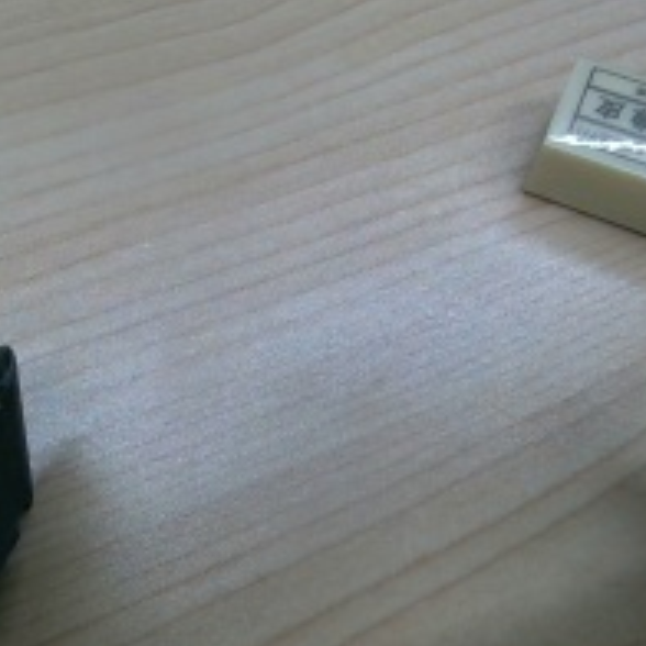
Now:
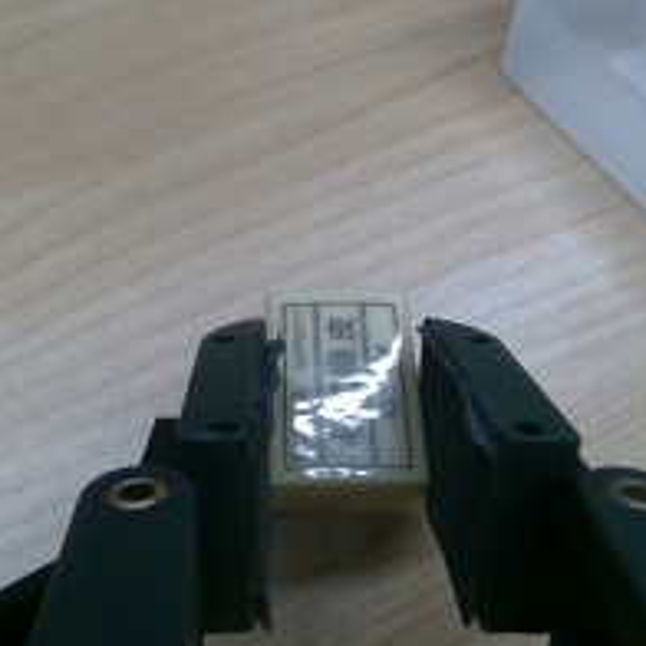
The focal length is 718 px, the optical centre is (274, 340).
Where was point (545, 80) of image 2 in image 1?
out of view
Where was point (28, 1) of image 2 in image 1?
out of view
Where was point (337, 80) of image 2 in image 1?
out of view
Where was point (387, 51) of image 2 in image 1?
out of view
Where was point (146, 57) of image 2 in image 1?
out of view
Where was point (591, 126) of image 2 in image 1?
out of view
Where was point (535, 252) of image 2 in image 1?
out of view
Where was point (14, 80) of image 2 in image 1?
out of view
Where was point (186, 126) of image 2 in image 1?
out of view
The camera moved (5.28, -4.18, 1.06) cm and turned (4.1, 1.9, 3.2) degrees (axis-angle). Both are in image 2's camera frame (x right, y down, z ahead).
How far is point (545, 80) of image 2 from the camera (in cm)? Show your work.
Match in image 1: out of view, so can't triangulate
Depth ≈ 15.6 cm
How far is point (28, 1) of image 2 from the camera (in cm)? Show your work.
Match in image 1: out of view, so can't triangulate
Depth ≈ 18.3 cm
